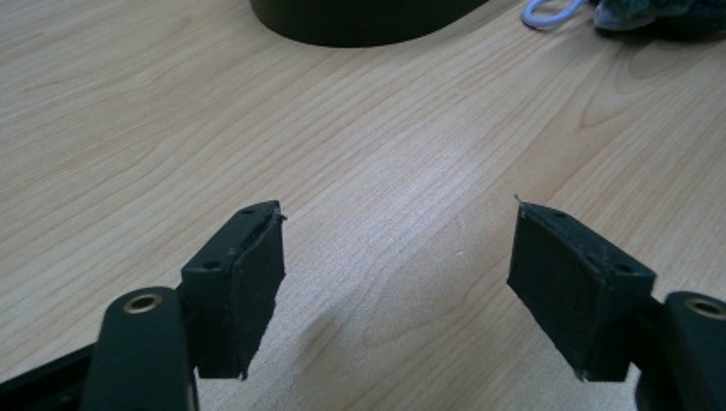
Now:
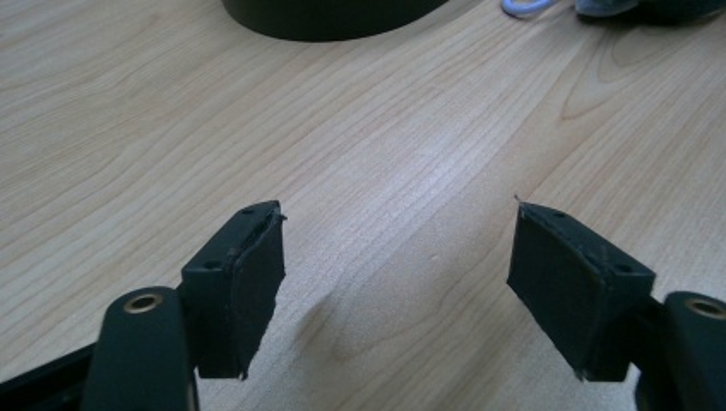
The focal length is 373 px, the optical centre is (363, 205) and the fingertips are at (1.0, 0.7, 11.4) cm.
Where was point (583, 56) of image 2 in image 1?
[602, 67]
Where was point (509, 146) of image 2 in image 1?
[530, 151]
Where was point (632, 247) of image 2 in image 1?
[649, 250]
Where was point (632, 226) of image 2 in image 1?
[650, 230]
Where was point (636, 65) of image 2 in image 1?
[652, 78]
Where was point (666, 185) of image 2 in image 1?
[683, 192]
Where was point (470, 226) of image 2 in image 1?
[493, 225]
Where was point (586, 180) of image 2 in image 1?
[605, 185]
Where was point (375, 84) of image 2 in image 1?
[401, 89]
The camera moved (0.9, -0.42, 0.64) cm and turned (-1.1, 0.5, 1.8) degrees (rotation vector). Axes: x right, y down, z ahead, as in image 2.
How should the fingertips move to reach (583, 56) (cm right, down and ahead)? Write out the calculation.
In image 1: (602, 67)
Lens distortion: small, but the point shifts too little to triangulate reliably
Depth ≈ 17.3 cm
Right of the camera ≈ 10.4 cm
Down from the camera ≈ -7.0 cm
Offset = (right, down, depth) − fingertips = (10.4, -7.0, 17.3) − (1.0, 0.7, 11.4) = (9.4, -7.7, 5.9) cm
Between the fingers? no
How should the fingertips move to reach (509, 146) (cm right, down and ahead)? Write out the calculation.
In image 1: (530, 151)
Lens distortion: small
Corrected for the turn = (530, 151) rotated by (1.1, -0.5, -1.8) degrees = (525, 139)
Shift in x = 525 − 509 = 16 px
Pixels from centre = 525 − 363 = 162 px
Depth = (focal length × move right − pixels from centre × move ahead) / shift = (373 × 0.9 − 162 × 0.64) / 16 = (335.7 − 103.68) / 16 = 232.02 / 16 = 14.5 cm
Right of the camera = (x − centre x) × depth / focal length = (509 − 363) × 14.5 / 373 = 5.7 cm
Down from the camera = (y − centre y) × depth / focal length = (146 − 205) × 14.5 / 373 = -2.3 cm
Offset = (right, down, depth) − fingertips = (5.7, -2.3, 14.5) − (1.0, 0.7, 11.4) = (4.7, -3.0, 3.1) cm
Between the fingers? no
